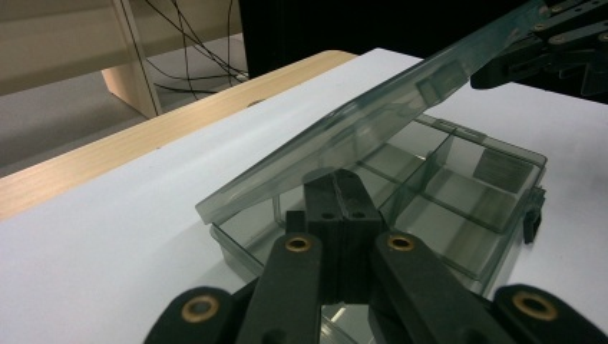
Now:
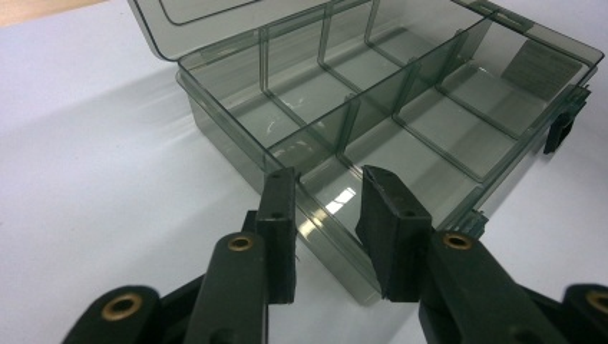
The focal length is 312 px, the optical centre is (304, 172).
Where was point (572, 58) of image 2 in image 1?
[524, 160]
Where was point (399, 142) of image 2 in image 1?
hidden
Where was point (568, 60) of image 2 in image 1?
[521, 163]
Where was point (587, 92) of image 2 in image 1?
[542, 191]
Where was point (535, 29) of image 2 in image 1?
[488, 141]
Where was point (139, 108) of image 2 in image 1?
[175, 253]
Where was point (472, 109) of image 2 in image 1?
[456, 210]
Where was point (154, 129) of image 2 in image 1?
[190, 272]
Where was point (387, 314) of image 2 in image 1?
out of view
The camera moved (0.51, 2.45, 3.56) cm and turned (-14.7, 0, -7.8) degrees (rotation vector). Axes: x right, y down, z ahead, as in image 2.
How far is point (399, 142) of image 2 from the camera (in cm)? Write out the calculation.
Match in image 1: hidden, so can't triangulate
Depth by eye: about 17.8 cm
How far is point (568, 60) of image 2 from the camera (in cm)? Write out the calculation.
Match in image 1: (521, 163)
Lens distortion: small
Corrected for the turn = (521, 163) rotated by (14.7, 0, 7.8) degrees = (532, 112)
Parallax in y = 112 - 60 = 52 px
Pixels from centre = 112 - 172 = -60 px
Depth = (focal length * move down - pixels from centre * move ahead) / parallax = (312 * 2.45 - (-60) * 3.56) / 52 = (764.4 - (-213.6)) / 52 = 978 / 52 = 18.8 cm
